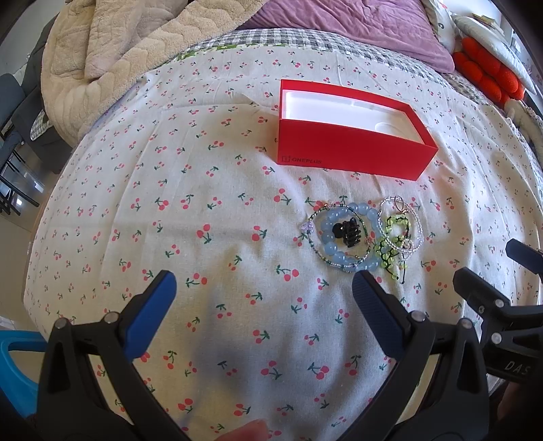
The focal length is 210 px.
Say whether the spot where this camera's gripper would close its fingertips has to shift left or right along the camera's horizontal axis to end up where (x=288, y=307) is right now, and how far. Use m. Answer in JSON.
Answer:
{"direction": "right", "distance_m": 0.020}

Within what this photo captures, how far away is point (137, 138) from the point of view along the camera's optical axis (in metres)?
0.260

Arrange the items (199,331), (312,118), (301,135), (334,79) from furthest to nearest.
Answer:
1. (334,79)
2. (312,118)
3. (301,135)
4. (199,331)

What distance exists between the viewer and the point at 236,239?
0.174 meters

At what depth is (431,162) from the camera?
8.61 inches

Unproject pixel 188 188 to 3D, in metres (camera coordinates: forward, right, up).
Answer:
(0.203, -0.075, 0.025)

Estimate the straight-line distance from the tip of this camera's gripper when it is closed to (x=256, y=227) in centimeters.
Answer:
5.4

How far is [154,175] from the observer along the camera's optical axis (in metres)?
0.217

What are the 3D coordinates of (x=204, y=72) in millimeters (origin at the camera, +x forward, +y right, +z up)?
(325, -111, 272)

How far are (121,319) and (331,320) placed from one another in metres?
0.142

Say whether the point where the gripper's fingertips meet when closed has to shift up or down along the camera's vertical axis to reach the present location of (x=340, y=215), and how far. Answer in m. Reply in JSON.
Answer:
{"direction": "up", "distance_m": 0.033}

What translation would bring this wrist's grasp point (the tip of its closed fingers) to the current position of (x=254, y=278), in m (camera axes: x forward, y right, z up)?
(0.026, -0.006, -0.015)

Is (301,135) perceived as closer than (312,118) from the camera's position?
Yes

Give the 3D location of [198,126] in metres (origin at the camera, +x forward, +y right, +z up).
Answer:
(0.246, -0.082, 0.113)

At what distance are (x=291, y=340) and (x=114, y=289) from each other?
0.168 metres

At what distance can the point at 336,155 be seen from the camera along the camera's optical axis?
19.3cm

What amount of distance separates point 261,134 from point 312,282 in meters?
0.166

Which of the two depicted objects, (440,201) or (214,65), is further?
(214,65)

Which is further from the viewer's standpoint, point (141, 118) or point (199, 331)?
point (141, 118)

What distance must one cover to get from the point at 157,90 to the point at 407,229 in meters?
0.480

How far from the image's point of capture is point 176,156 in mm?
227

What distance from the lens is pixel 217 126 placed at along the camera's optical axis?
24.1cm

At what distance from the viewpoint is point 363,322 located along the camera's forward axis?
137 mm

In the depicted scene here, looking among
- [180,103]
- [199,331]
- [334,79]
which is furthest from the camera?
[334,79]

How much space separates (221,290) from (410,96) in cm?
47.6

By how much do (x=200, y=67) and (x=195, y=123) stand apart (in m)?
0.188

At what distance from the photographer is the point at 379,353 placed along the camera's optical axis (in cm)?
12.0
